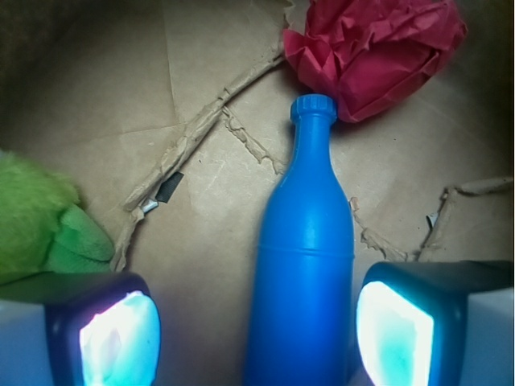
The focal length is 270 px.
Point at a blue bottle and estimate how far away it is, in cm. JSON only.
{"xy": [310, 265], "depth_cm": 7.9}
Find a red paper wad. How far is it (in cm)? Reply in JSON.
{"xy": [375, 48], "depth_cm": 7.4}
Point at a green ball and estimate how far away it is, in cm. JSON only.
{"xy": [39, 216], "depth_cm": 7.8}
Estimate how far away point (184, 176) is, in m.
0.109
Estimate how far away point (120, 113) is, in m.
0.112
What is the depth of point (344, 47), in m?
0.087
